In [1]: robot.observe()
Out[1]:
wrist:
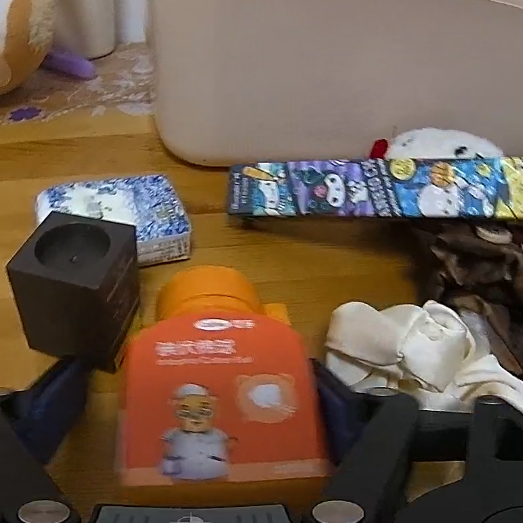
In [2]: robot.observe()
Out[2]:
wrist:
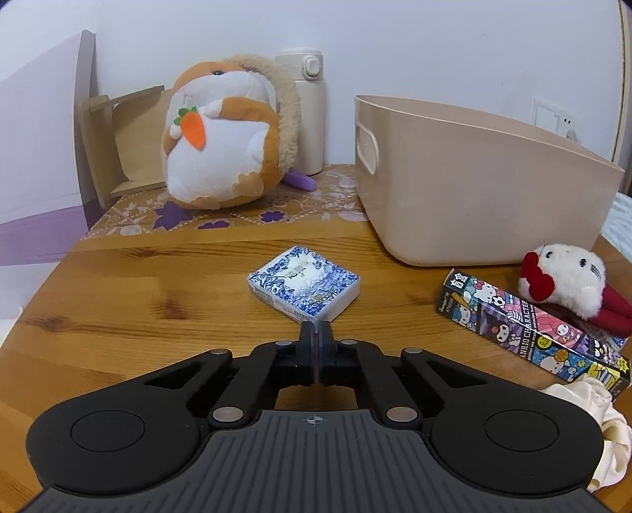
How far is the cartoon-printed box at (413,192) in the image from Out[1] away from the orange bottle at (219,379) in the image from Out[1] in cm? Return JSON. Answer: {"value_cm": 12.2}
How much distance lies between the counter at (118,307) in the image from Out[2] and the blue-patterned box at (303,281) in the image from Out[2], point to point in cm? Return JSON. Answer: {"value_cm": 14.5}
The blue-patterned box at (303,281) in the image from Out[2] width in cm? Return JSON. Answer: {"value_cm": 6.3}
